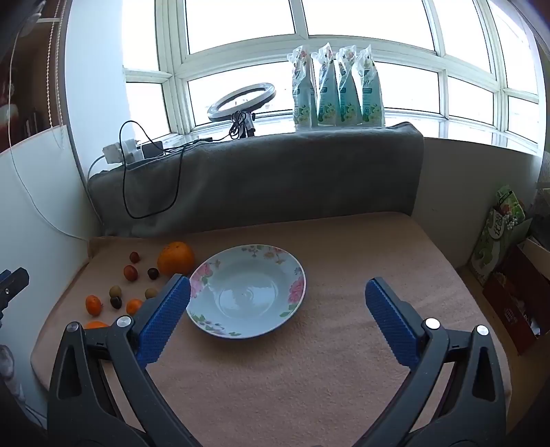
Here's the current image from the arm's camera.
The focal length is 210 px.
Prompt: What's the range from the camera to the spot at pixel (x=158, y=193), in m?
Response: Approx. 0.407 metres.

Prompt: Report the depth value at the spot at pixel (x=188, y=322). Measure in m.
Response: Approx. 0.269 metres.

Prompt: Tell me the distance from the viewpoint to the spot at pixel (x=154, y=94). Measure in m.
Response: Approx. 0.834 metres.

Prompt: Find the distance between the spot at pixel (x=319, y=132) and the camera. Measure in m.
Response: Approx. 0.363 metres.

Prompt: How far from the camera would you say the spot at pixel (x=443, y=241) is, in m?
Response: Approx. 0.467 metres.

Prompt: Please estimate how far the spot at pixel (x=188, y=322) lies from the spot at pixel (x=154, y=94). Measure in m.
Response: Approx. 1.097 metres.

